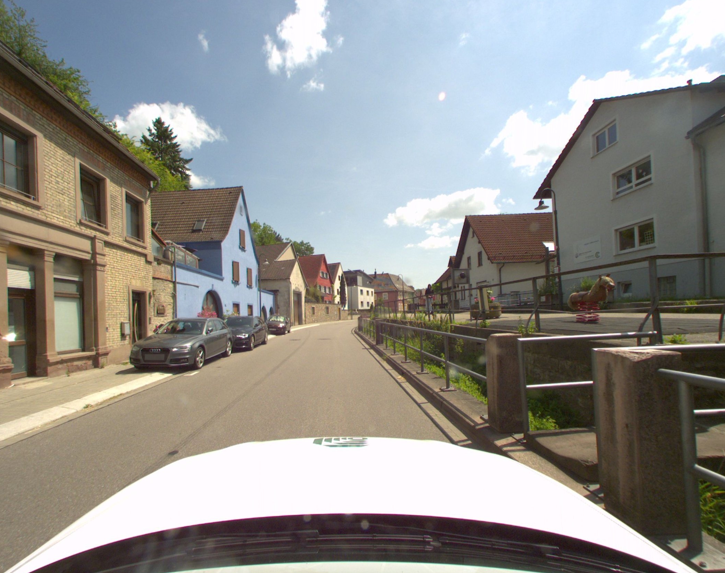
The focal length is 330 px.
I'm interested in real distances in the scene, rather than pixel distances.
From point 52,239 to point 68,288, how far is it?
1759 mm

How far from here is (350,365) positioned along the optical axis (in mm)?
9839

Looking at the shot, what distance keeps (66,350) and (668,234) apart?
2193 centimetres

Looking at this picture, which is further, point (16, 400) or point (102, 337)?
point (102, 337)

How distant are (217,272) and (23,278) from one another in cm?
1462

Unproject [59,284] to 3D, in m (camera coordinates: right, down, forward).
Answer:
(-8.34, -0.06, 8.52)

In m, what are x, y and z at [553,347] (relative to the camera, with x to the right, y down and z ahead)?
(2.81, 0.91, 5.18)

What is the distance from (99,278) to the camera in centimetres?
959

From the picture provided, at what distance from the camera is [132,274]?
451 inches

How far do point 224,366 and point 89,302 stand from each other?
14.8 ft

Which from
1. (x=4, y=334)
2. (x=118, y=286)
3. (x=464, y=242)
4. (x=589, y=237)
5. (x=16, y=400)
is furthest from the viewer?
(x=464, y=242)

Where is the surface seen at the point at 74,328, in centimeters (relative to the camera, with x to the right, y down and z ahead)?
(-838, 120, 899)

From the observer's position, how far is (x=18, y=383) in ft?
22.2

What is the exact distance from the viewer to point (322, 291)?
57.3 m

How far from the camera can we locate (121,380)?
7.16 meters

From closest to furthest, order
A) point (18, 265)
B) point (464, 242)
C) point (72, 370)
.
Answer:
point (18, 265), point (72, 370), point (464, 242)

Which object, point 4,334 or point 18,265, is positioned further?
point 18,265

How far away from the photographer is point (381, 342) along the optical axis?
1459 cm

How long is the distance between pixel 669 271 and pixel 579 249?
5.33 meters

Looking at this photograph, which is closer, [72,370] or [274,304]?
[72,370]

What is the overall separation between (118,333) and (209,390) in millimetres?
6440

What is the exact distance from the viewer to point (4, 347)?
6.53m

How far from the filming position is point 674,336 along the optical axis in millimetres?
4152
